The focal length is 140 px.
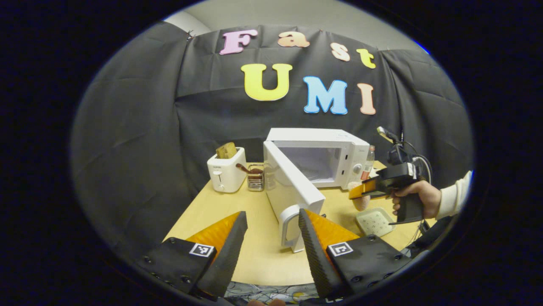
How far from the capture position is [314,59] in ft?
2.549

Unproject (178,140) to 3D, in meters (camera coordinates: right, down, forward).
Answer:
(-0.655, -0.115, 0.787)

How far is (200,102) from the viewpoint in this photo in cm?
76.7

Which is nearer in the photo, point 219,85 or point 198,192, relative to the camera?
point 219,85

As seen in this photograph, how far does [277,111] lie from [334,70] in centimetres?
64.7

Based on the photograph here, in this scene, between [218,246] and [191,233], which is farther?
[191,233]

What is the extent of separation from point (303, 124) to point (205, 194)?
81.9 cm

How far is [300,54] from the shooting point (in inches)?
29.92

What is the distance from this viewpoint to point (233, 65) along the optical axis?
0.722 m

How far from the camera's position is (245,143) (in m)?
0.945

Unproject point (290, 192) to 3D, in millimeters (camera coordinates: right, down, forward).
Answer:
(39, 86, 262)

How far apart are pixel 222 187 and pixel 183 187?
0.513m

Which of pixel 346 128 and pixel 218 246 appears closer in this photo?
pixel 218 246

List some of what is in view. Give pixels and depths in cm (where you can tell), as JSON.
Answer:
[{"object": "wire holder", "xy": [255, 177]}, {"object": "pale tray", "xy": [375, 221], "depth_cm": 34.3}, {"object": "white microwave", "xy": [322, 157], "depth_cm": 66.8}, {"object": "white toaster", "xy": [226, 172], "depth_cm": 54.0}, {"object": "door handle", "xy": [288, 227]}]

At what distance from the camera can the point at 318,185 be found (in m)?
0.582

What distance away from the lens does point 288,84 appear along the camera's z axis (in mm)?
840

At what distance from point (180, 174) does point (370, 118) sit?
5.261 feet

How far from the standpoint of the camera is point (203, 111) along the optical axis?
31.44 inches
